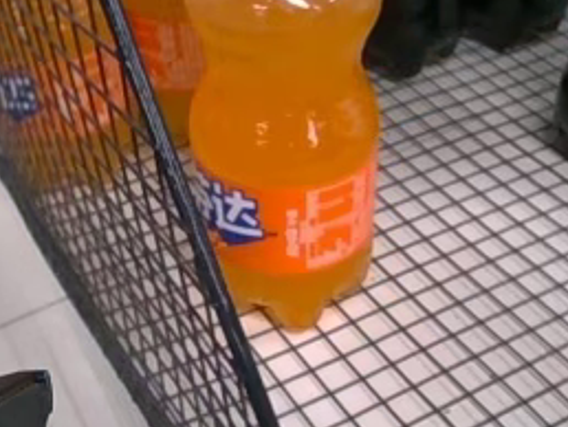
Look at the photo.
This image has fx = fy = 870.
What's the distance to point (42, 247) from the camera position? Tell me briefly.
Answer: Point (42, 247) has a depth from the camera of 0.348 m.
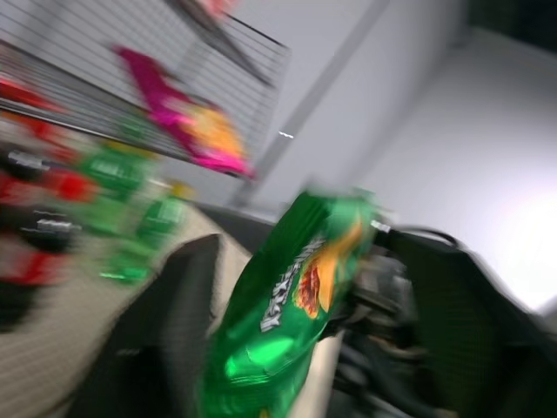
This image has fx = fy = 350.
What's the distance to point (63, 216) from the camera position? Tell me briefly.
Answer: Point (63, 216) has a depth from the camera of 0.278 m.
